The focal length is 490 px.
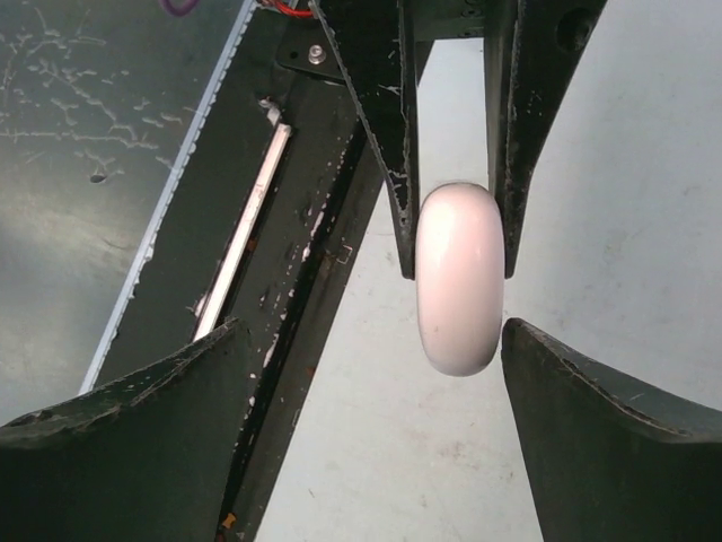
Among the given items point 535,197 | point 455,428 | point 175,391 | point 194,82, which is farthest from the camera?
point 194,82

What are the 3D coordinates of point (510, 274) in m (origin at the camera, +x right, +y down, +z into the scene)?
(0.048, 0.001, 0.153)

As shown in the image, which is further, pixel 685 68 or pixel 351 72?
pixel 685 68

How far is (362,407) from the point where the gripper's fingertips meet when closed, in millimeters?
197

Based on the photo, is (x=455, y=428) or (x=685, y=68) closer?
(x=455, y=428)

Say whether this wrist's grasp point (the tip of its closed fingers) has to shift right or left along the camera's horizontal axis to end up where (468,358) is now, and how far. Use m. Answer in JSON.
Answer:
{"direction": "right", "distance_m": 0.025}

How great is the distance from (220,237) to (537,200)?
23.2 cm

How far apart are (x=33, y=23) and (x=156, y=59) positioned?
13.1 centimetres

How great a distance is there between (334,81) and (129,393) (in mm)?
333

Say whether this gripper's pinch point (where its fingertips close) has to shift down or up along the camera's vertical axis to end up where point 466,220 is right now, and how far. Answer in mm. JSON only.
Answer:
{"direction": "up", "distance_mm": 31}

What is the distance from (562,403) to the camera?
0.10 metres

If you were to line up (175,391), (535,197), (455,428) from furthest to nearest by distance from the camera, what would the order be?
(535,197), (455,428), (175,391)

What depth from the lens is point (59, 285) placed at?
381 millimetres

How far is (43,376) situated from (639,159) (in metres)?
0.46

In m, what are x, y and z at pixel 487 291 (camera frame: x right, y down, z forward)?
(0.033, 0.005, 0.124)

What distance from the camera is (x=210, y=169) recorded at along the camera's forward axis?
37.8 cm

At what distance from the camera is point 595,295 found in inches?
12.65

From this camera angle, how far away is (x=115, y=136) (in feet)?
1.31

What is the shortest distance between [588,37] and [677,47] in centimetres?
32.6

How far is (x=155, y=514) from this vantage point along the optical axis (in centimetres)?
8.7

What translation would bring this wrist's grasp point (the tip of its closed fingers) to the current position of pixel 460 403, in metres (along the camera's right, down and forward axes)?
(0.063, 0.070, 0.173)

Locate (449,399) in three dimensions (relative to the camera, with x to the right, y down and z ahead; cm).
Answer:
(6.0, 8.6, 32.3)

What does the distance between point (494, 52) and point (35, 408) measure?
0.40 meters

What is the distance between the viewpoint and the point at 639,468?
69mm

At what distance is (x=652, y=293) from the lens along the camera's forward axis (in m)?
0.32

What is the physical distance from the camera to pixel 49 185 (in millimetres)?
399
